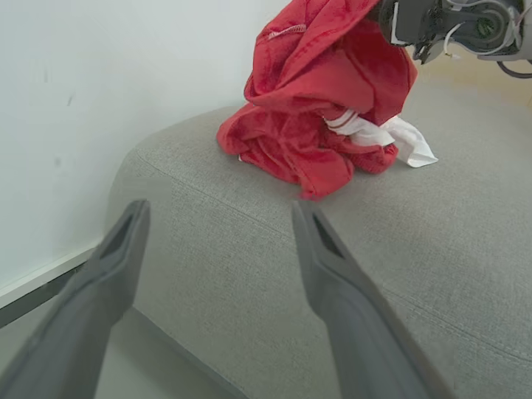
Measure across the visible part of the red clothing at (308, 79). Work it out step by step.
Real size ≈ 15.6 cm
Edge pixels: (254, 57), (395, 115)
Size in the image = √((395 − 254)² + (115 − 57)²) = 152 px
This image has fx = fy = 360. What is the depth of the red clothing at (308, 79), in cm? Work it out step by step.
Distance from the camera = focal length × real size ÷ size in the image = 360 × 15.6 ÷ 152 = 36.9 cm
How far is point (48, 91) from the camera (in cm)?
47.9
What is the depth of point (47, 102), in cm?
48.4
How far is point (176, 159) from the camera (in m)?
0.441
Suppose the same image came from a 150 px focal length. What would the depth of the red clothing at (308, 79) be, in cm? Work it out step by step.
Distance from the camera = focal length × real size ÷ size in the image = 150 × 15.6 ÷ 152 = 15.4 cm
